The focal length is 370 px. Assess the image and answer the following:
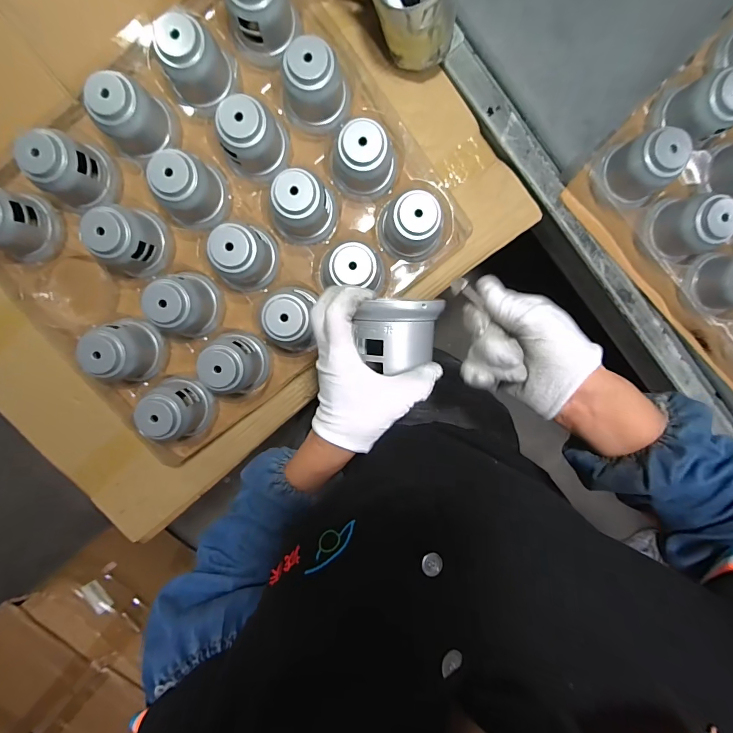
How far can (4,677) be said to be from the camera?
2.804 feet

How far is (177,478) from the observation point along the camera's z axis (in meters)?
0.580

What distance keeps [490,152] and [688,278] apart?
340mm

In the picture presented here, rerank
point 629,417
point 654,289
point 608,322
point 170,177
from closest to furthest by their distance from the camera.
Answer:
point 629,417
point 170,177
point 654,289
point 608,322

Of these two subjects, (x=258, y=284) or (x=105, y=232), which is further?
(x=258, y=284)

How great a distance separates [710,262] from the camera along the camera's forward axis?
51.3cm

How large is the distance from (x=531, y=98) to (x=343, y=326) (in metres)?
0.479

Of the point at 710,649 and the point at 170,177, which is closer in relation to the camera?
the point at 710,649

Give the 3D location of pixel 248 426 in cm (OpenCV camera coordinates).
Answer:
(-18.2, 9.4, 58.0)

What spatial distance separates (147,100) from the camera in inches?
17.94

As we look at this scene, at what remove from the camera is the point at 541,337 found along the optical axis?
10.29 inches

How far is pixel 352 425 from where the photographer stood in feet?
0.999

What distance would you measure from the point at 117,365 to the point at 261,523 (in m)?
0.304

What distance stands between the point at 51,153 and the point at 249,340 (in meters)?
0.306

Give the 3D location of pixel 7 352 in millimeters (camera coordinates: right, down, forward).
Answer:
(-514, -19, 540)

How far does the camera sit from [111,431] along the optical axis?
22.12 inches

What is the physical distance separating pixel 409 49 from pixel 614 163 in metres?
0.314

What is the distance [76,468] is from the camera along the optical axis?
573 millimetres

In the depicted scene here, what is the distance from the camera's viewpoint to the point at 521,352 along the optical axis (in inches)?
10.64

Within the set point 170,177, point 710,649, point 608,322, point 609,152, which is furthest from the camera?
point 608,322

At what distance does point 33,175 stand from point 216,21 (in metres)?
0.298

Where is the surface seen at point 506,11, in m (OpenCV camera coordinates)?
(0.191, -0.481, 0.501)
